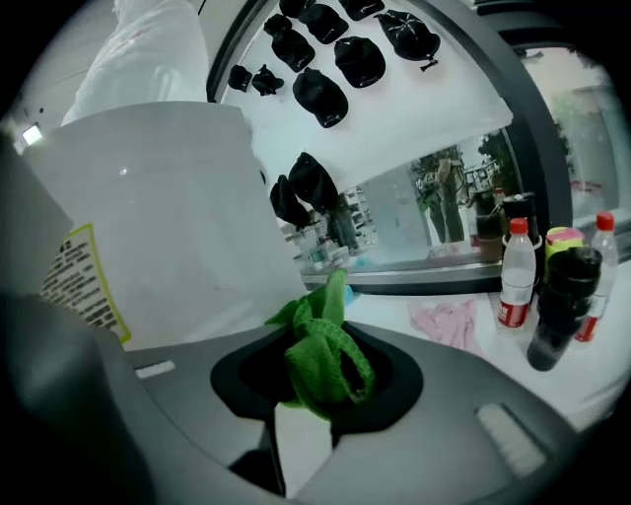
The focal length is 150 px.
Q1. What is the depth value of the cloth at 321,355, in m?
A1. 0.076

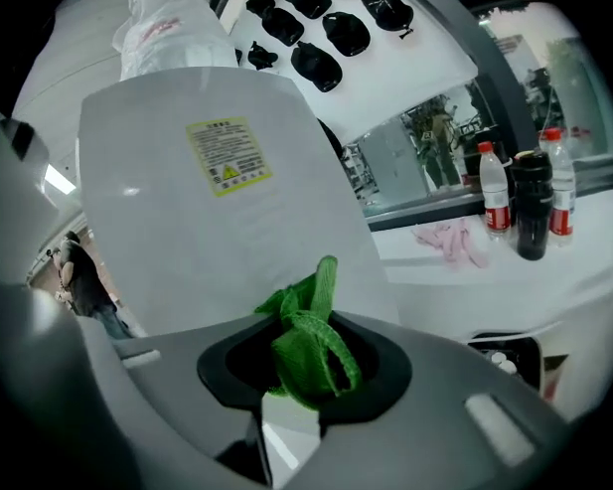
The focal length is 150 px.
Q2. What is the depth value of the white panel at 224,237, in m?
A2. 0.096

